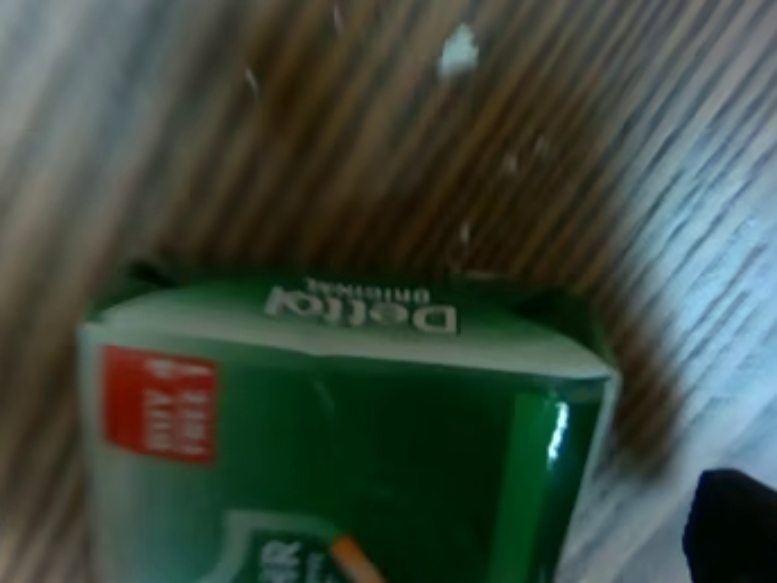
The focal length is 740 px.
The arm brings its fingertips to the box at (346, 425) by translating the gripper 0.00 m right, 0.03 m up and 0.02 m back.
